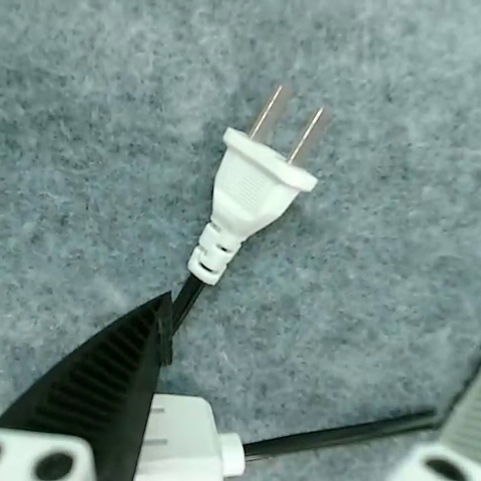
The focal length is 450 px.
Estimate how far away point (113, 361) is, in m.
0.10
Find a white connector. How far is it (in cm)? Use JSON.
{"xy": [259, 182], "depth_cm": 10.8}
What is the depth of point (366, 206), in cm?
12.3
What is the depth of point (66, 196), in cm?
12.5
